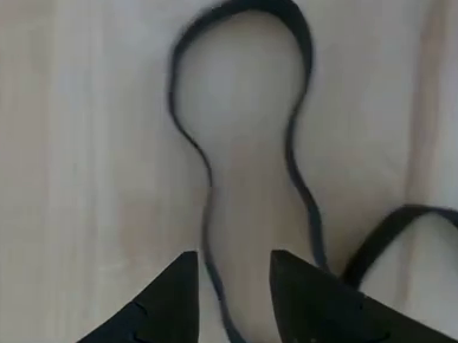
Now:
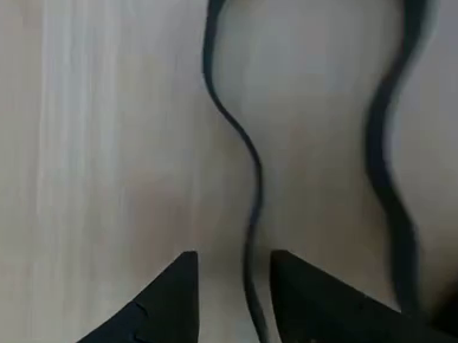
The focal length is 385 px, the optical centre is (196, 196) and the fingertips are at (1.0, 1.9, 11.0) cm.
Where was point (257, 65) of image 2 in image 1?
[207, 102]
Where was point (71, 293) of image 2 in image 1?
[76, 277]
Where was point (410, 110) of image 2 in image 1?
[311, 128]
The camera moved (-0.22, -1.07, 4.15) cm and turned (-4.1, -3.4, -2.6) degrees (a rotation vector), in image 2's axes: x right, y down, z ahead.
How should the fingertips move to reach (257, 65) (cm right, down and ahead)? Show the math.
Match in image 1: (207, 102)
Lens distortion: small
Without the rotation = (207, 102) rotated by (4.1, 3.4, 2.6) degrees = (235, 73)
Parallax in x = 235 − 257 = -22 px
Pixels from centre = 235 − 196 = 39 px
Depth = (focal length × move right − pixels from centre × move ahead) ÷ parallax = (385 × (-0.22) − 39 × 4.15) ÷ (-22) = (-84.7 − 161.85) ÷ (-22) = -246.55 ÷ (-22) = 11.2 cm
Right of the camera = (x − centre x) × depth ÷ focal length = (257 − 196) × 11.2 ÷ 385 = 1.8 cm
Down from the camera = (y − centre y) × depth ÷ focal length = (65 − 196) × 11.2 ÷ 385 = -3.8 cm
Offset = (right, down, depth) − fingertips = (1.8, -3.8, 11.2) − (1.0, 1.9, 11.0) = (0.8, -5.7, 0.2) cm
Between the fingers? no
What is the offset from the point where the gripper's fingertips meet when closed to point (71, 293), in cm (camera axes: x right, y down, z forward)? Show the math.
Match in image 1: (76, 277)
Lens distortion: small
Without the rotation = (76, 277) rotated by (4.1, 3.4, 2.6) degrees = (99, 243)
Parallax in y = 243 − 293 = -50 px
Pixels from centre = 243 − 196 = 47 px
Depth = (focal length × move down − pixels from centre × move ahead) ÷ parallax = (385 × (-1.07) − 47 × 4.15) ÷ (-50) = (-411.95 − 195.05) ÷ (-50) = -607 ÷ (-50) = 12.1 cm
Right of the camera = (x − centre x) × depth ÷ focal length = (71 − 196) × 12.1 ÷ 385 = -3.9 cm
Down from the camera = (y − centre y) × depth ÷ focal length = (293 − 196) × 12.1 ÷ 385 = 3.0 cm
Offset = (right, down, depth) − fingertips = (-3.9, 3.0, 12.1) − (1.0, 1.9, 11.0) = (-4.9, 1.1, 1.1) cm
Between the fingers? maybe
